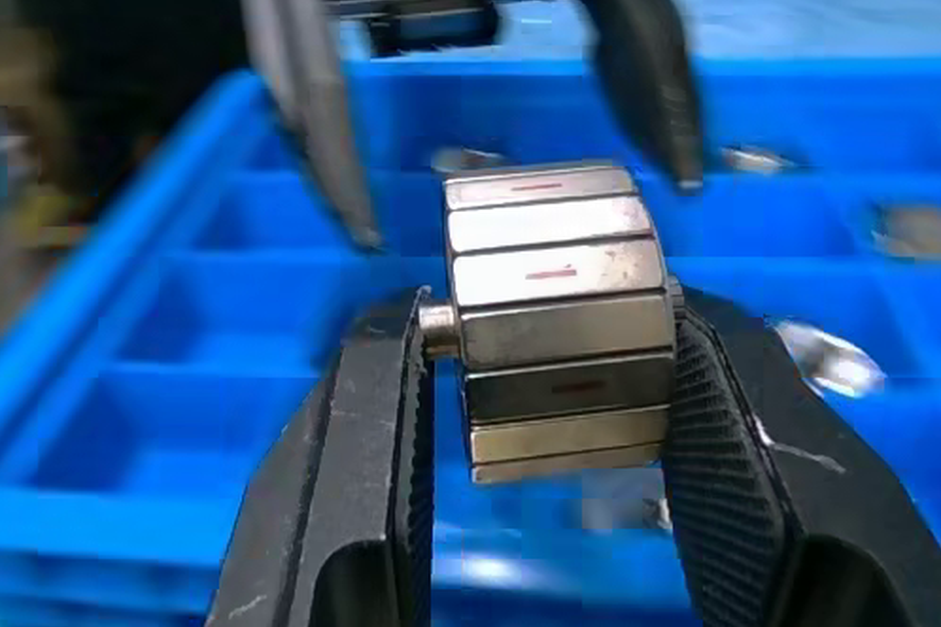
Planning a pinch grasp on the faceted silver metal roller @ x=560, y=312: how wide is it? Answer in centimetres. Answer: 3.0 centimetres
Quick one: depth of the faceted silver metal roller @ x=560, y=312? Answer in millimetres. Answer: 83 millimetres
